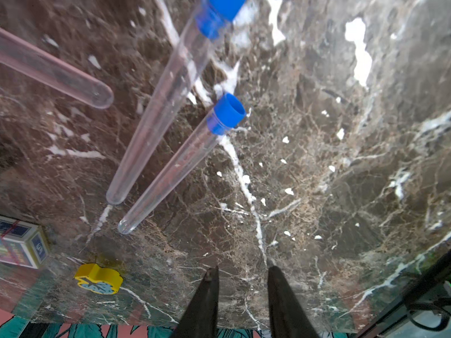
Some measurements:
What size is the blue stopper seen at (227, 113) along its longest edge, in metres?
Around 0.024 metres long.
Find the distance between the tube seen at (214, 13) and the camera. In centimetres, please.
About 8.6 centimetres.
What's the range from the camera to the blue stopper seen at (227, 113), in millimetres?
I'd estimate 106 millimetres.
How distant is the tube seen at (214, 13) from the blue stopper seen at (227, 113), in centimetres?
I get 4.2 centimetres.
